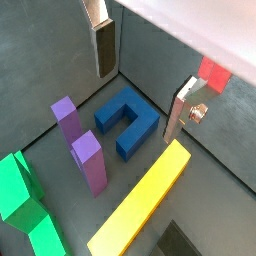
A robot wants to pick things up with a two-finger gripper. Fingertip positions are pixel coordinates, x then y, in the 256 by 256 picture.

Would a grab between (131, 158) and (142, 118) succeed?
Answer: No

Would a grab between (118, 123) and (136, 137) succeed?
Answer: No

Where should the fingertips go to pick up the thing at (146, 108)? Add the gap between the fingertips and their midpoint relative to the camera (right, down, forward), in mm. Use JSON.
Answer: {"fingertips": [[121, 125], [154, 149]], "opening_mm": 81, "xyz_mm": [26, 12, 332]}

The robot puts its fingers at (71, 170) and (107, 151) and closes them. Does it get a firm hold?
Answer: Yes

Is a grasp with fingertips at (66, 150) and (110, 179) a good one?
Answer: Yes

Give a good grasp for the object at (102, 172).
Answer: [[74, 174], [104, 147]]

